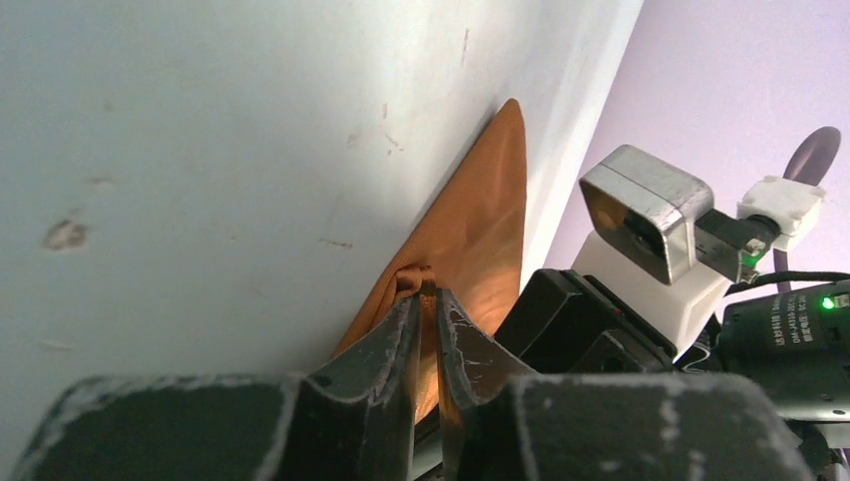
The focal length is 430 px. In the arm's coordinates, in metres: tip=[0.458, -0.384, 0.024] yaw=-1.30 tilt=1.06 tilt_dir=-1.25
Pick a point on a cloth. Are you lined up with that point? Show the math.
Cloth: pixel (458, 255)
Where the gripper would land if lowered vertically: (420, 293)
Gap right in the image ≈ 0.031 m
Gap up in the image ≈ -0.012 m (measured in the arm's xy plane; from this camera angle, the point appears above the landing spot)
Image right, in the arm's axes = (cos(yaw), sin(yaw)) = (cos(-1.30), sin(-1.30)) = (0.267, -0.964)
Image up, in the arm's axes = (-sin(yaw), cos(yaw)) = (0.964, 0.267)
Move = gap right × image right + gap up × image up = 0.031 × (0.267, -0.964) + (-0.012) × (0.964, 0.267) = (-0.003, -0.033) m
New position = tip + move = (0.458, -0.384) + (-0.003, -0.033) = (0.455, -0.417) m
Distance to move = √((-0.003)² + (-0.033)²) = 0.033 m
Lined up (within 0.02 m)? 0.033 ≥ 0.02, so no
